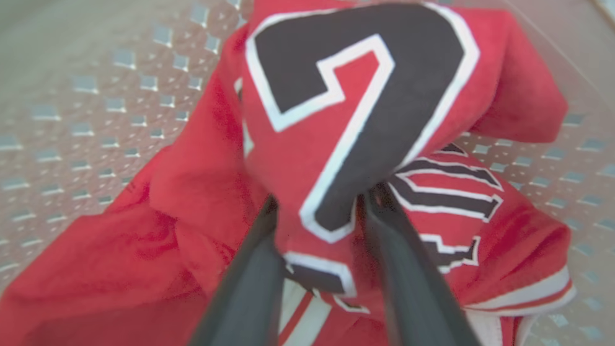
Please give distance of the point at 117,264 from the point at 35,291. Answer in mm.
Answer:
26 mm
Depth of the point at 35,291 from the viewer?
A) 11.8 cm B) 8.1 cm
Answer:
A)
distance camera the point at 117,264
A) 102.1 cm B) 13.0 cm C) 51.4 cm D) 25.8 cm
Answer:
B)
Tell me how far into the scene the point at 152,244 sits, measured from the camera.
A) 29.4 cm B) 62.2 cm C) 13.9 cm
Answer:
C)
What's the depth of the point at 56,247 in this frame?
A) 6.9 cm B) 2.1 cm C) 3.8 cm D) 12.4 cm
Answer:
D)
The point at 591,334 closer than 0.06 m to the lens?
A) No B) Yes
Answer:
A)
